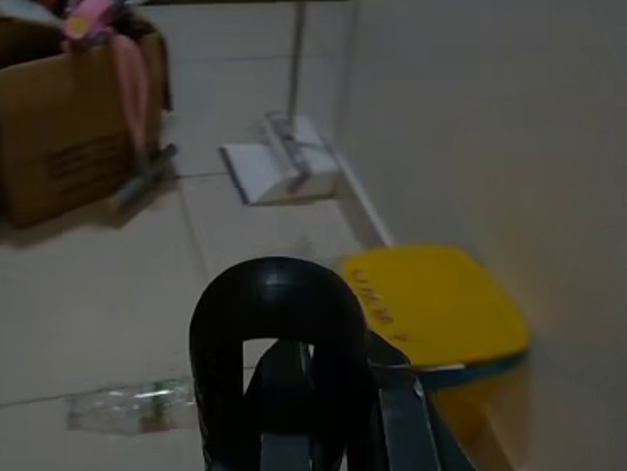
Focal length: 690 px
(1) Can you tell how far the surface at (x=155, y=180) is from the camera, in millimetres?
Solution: 1343 millimetres
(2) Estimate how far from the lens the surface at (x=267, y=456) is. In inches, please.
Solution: 3 inches
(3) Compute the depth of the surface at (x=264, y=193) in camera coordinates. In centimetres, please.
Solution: 136 centimetres
